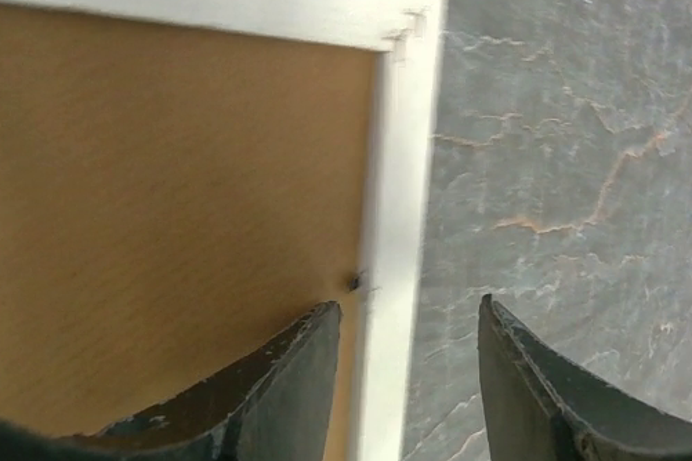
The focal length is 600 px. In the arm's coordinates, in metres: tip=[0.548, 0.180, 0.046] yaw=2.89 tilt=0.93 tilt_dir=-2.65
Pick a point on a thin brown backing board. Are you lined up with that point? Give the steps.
Thin brown backing board: pixel (94, 171)
Going straight down, the gripper lands at: (336, 286)
Gap right in the picture ≈ -0.059 m
Gap up in the picture ≈ 0.041 m
Picture right, in the arm's axes = (cos(yaw), sin(yaw)) = (cos(2.89), sin(2.89)) = (-0.969, 0.249)
Picture up, in the arm's axes = (-sin(yaw), cos(yaw)) = (-0.249, -0.969)
Move = gap right × picture right + gap up × picture up = -0.059 × (-0.969, 0.249) + 0.041 × (-0.249, -0.969) = (0.047, -0.054) m
Goal = tip + move = (0.548, 0.180) + (0.047, -0.054) = (0.595, 0.126) m
Length of the move = √(0.047² + (-0.054)²) = 0.072 m
Lined up (within 0.02 m)? 0.072 ≥ 0.02, so no
